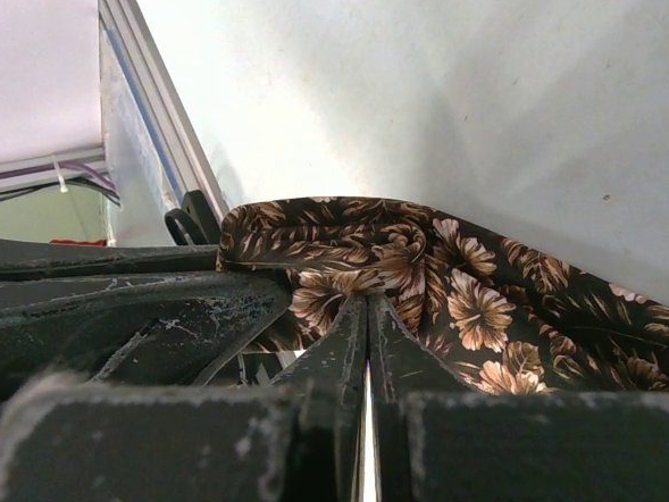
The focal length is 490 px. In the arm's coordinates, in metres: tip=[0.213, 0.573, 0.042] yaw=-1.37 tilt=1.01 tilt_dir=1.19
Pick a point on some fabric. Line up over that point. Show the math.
Fabric: at (537, 328)
Where the gripper would land: (435, 274)
Gap right in the image: about 0.046 m
Gap up in the image: about 0.004 m
Image right, in the arm's axes = (cos(yaw), sin(yaw)) = (cos(-1.37), sin(-1.37)) = (0.199, -0.980)
Image up, in the arm's axes = (-sin(yaw), cos(yaw)) = (0.980, 0.199)
Move = gap right * image right + gap up * image up = 0.046 * (0.199, -0.980) + 0.004 * (0.980, 0.199) = (0.013, -0.044) m
New position = tip + move = (0.213, 0.573) + (0.013, -0.044) = (0.226, 0.529) m
Length of the move = sqrt(0.013^2 + (-0.044)^2) = 0.046 m
Lined up to begin with (within 0.02 m)? 0.046 >= 0.02, so no
